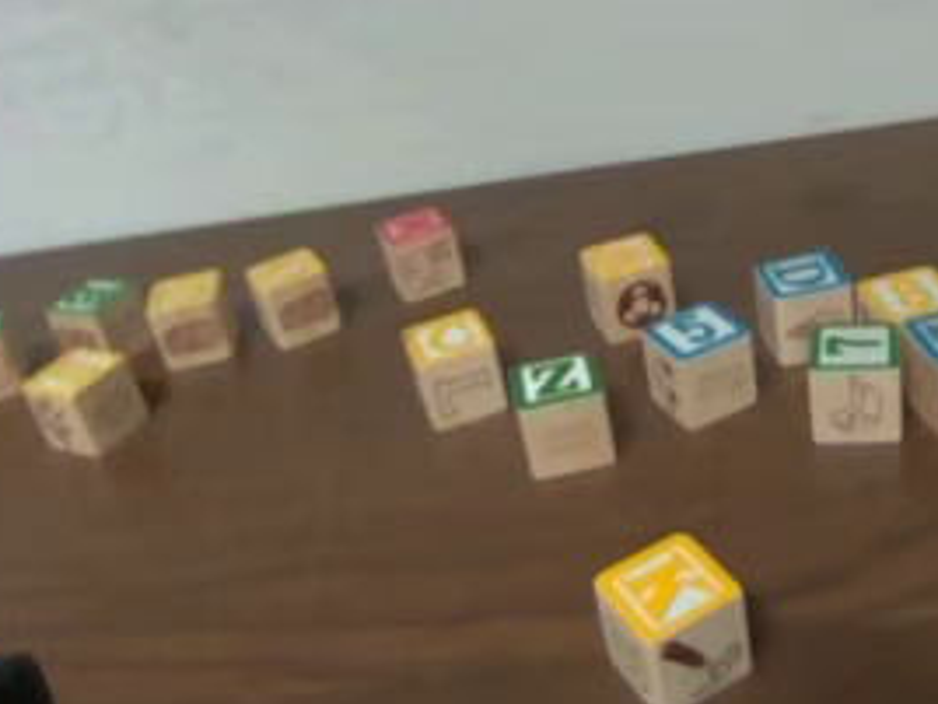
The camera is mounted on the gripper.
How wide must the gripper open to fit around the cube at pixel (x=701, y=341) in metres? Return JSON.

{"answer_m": 0.038}

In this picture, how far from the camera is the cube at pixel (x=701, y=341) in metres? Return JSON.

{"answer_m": 0.398}

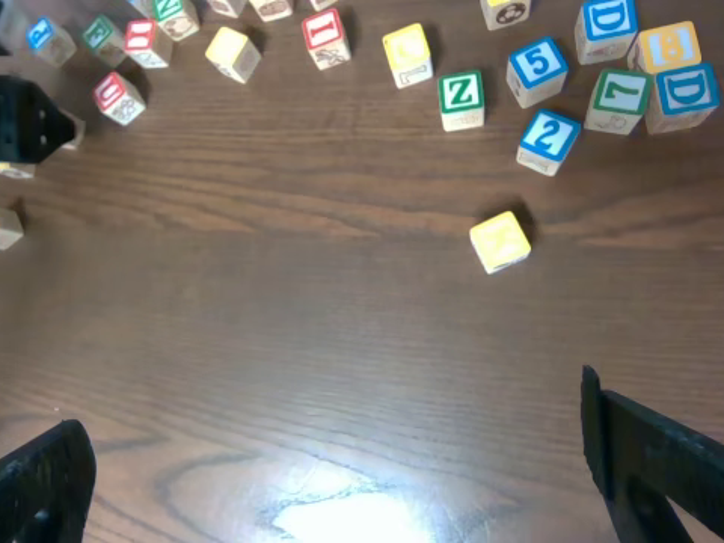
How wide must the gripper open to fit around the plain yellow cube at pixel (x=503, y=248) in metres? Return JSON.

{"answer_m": 0.033}

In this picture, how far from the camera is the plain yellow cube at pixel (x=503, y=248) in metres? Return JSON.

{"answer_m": 0.323}

